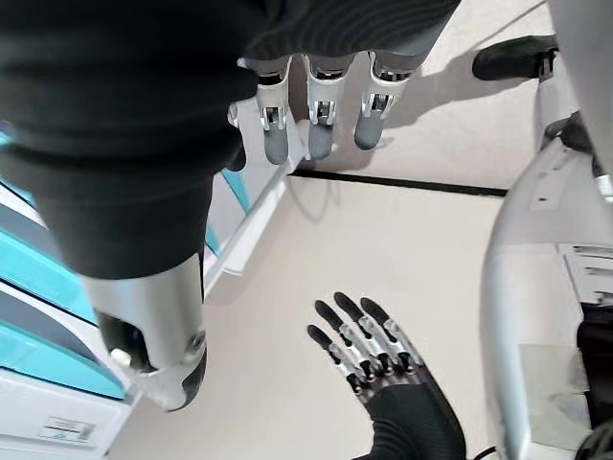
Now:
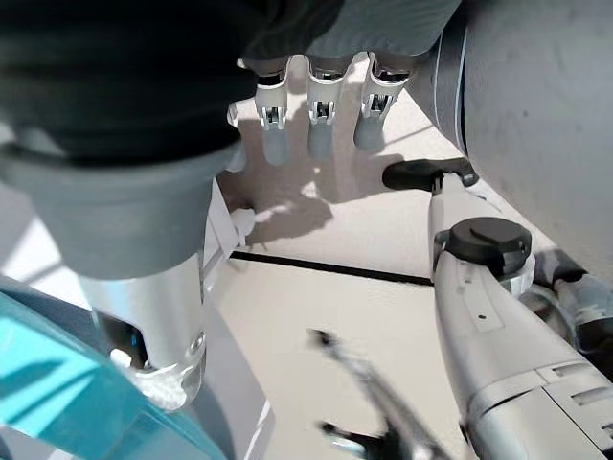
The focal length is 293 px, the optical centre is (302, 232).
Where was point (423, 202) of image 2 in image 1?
[524, 100]
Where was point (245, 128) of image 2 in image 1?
hidden
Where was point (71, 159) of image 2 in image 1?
on the gripper
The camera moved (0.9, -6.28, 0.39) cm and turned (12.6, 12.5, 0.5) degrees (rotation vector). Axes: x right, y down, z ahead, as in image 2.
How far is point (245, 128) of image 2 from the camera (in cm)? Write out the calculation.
In image 1: hidden, so can't triangulate
Estimated depth ≈ 82.0 cm
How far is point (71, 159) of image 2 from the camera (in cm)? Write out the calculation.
In image 1: it moves with the camera, so can't triangulate
Estimated depth ≈ 4.6 cm
